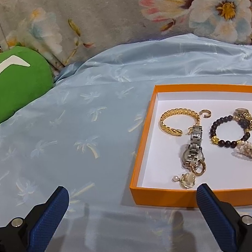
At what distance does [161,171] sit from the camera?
0.575 feet

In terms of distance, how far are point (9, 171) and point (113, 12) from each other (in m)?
0.482

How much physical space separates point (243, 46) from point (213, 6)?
163 millimetres

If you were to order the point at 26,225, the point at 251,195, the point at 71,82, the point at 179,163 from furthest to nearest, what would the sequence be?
the point at 71,82 > the point at 179,163 > the point at 251,195 > the point at 26,225

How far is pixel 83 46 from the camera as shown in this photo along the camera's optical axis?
1.678 ft

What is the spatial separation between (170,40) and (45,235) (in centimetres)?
46.1

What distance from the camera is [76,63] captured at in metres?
0.552

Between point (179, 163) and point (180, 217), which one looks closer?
point (180, 217)

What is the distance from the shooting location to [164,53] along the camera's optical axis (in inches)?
16.13

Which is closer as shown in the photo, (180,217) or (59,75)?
(180,217)

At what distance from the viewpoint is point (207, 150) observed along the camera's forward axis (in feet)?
0.604

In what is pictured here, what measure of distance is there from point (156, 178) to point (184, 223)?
2.27 inches

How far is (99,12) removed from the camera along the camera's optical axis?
42.0 cm

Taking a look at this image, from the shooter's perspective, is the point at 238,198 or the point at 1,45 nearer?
the point at 238,198

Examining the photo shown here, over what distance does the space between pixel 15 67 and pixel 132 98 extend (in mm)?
411

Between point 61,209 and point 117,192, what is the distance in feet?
0.259

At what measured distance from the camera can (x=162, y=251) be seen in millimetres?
104

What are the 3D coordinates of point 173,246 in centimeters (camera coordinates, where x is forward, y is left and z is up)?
(10.6, -3.8, -9.6)

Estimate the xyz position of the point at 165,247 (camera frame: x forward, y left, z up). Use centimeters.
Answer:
(10.7, -3.1, -9.7)

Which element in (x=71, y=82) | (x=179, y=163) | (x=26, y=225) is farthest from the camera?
(x=71, y=82)

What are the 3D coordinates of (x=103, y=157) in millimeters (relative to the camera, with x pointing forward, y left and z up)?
(213, 29, -41)

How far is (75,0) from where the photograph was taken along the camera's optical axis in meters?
0.388

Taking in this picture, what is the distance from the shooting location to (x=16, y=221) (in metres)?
0.063
